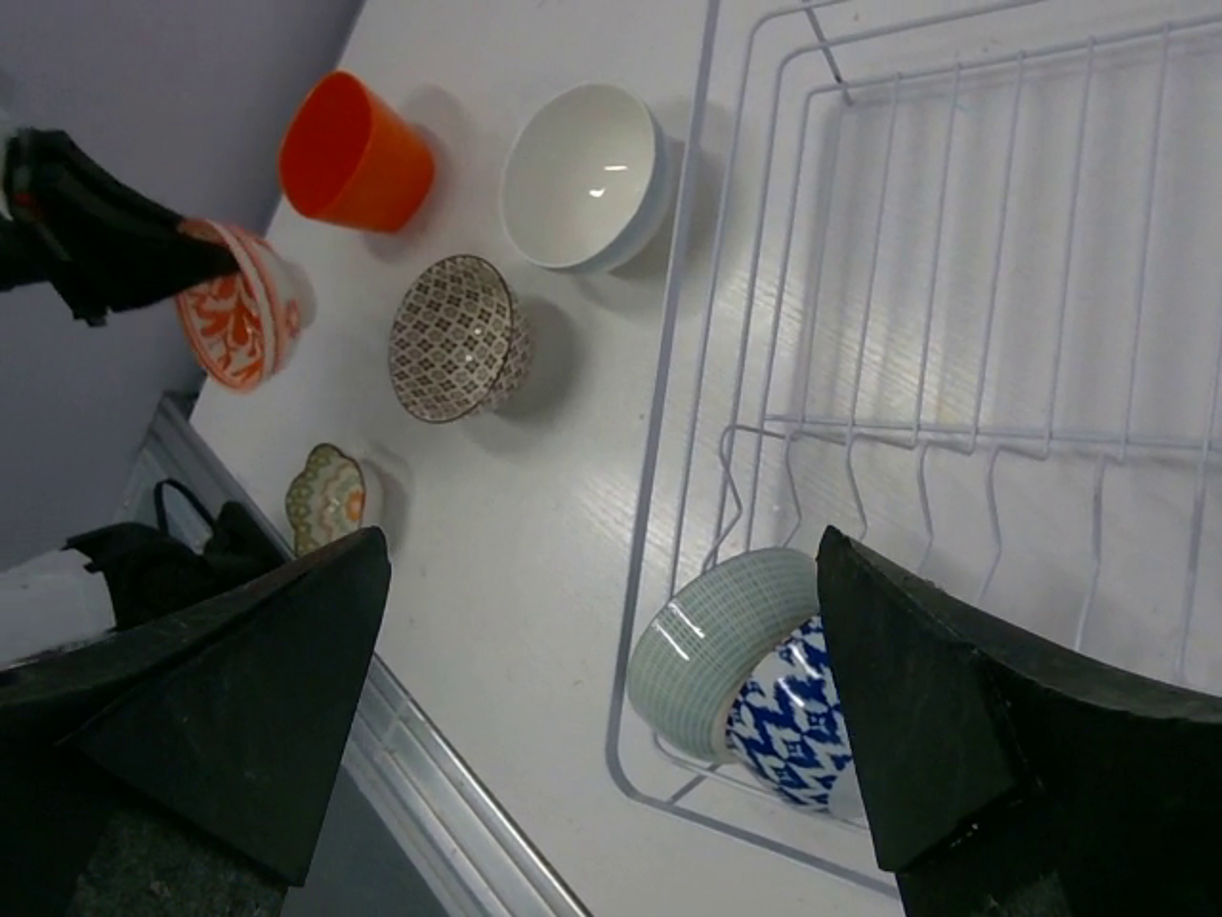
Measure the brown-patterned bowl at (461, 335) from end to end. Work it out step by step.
Physical size: about 10.6 cm
Edge pixels: (435, 265), (475, 410)
Size in pixels = sqrt((475 - 435)^2 + (410 - 265)^2) = 150 px
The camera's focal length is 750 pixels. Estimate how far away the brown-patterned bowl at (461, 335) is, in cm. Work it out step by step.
Depth = focal length * physical size / size in pixels = 750 * 10.6 / 150 = 53.0 cm
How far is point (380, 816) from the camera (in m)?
0.578
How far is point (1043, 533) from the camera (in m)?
0.359
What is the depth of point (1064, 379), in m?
0.362
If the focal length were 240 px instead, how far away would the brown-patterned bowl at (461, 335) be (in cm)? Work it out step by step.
Depth = focal length * physical size / size in pixels = 240 * 10.6 / 150 = 17.0 cm
